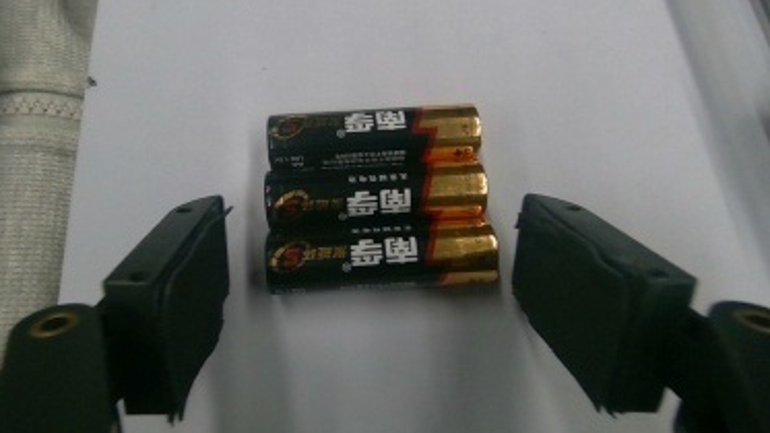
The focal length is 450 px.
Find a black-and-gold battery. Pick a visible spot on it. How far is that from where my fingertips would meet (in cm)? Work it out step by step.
Where the fingertips would meet: pixel (367, 222), depth ≈ 11.2 cm
Black-and-gold battery: pixel (422, 192), depth ≈ 9.6 cm
Ahead = object depth − fingertip depth = 9.6 − 11.2 = -1.6 cm
Right of the fingertips ≈ 1.1 cm
Down from the fingertips ≈ -0.7 cm
Total distance = √(ahead² + right² + down²) = √((-1.6)² + 1.1² + (-0.7)²) = 2.1 cm
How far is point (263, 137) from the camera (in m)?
0.117
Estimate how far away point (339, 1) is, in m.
0.130
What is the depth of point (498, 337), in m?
0.101
